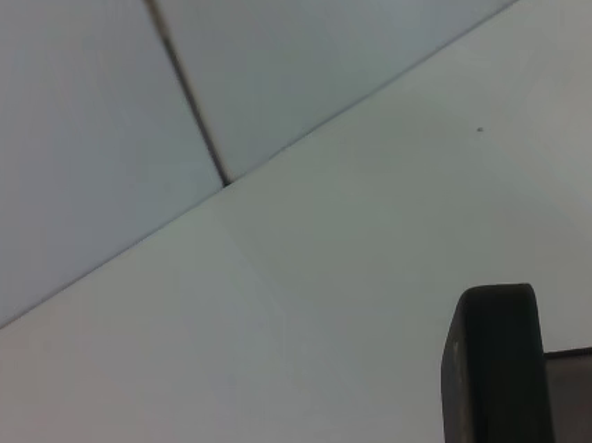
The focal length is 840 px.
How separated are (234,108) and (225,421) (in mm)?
159

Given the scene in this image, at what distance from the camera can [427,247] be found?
41.9cm

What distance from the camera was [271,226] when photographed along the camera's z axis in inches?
17.72

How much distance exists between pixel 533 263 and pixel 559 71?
13.5 centimetres

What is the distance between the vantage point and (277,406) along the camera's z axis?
1.256 ft

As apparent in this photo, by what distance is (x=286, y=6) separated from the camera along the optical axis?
0.42 meters

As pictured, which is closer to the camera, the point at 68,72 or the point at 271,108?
the point at 68,72

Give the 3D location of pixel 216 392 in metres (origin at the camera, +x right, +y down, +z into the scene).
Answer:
(-0.037, 0.080, 0.394)

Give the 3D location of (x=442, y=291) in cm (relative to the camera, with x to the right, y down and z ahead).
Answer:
(7.0, 3.3, 40.2)

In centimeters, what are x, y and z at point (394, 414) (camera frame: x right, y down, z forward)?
(4.3, 8.4, 36.8)

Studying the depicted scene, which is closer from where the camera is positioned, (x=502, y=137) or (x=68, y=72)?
(x=68, y=72)

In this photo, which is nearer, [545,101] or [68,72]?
[68,72]

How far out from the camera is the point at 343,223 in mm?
441

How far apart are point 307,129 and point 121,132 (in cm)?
11.7

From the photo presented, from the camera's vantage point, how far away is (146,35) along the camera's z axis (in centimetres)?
38.3

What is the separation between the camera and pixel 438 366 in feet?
1.24

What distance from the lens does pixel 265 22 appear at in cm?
41.7

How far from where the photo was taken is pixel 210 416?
387mm

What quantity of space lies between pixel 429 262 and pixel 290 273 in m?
0.07

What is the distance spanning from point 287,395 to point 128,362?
0.09m

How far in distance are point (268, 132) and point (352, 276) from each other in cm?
9.9
